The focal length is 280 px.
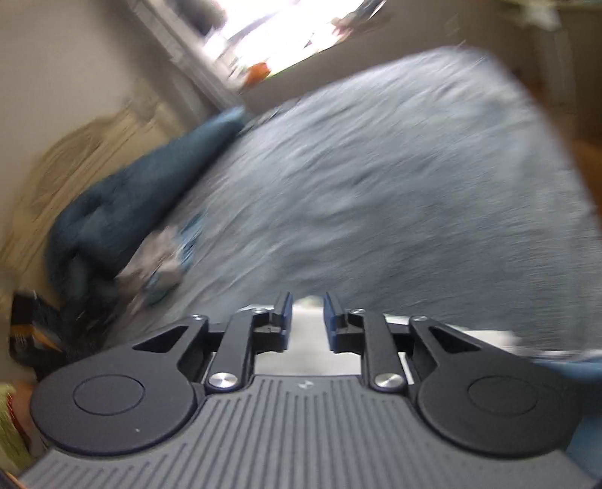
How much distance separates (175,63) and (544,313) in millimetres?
2421

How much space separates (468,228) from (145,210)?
50.98 inches

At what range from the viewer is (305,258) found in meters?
0.554

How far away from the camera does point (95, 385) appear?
0.046m

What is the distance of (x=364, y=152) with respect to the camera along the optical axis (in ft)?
2.293

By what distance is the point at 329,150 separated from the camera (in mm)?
822

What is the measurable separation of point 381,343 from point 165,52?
8.065 feet

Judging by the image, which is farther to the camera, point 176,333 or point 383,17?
point 383,17

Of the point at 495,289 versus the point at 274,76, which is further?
the point at 274,76

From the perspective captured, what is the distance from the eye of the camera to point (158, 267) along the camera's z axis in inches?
34.05

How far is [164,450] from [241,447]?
15mm

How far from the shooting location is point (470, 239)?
14.80 inches

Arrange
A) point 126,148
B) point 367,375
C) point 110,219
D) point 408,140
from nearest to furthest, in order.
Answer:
1. point 367,375
2. point 408,140
3. point 110,219
4. point 126,148

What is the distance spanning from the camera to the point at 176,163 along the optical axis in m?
1.269

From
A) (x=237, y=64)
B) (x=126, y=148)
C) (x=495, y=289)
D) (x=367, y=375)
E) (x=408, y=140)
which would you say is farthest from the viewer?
(x=237, y=64)

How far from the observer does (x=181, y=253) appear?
0.874 metres

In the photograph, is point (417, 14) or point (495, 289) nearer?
point (495, 289)

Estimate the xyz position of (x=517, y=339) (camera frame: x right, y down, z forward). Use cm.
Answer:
(24.8, 11.7, 25.0)

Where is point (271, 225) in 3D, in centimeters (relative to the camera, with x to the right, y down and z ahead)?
(-9.5, -4.0, 71.4)

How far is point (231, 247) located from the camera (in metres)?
0.752

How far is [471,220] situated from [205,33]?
96.72 inches

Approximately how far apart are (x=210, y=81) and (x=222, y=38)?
1.980 ft

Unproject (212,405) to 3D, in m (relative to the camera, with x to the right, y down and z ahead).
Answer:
(-0.020, 0.035, 0.050)
